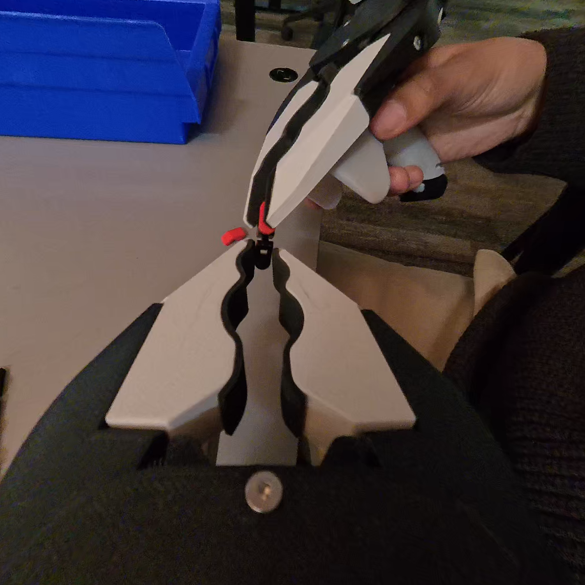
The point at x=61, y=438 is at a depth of 5.9 cm.
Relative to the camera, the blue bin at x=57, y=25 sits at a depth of 19.2 cm.
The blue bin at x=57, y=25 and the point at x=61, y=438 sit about 27.3 cm from each other.
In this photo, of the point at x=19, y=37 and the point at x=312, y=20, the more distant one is the point at x=312, y=20.
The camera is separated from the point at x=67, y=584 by 4.1 cm.
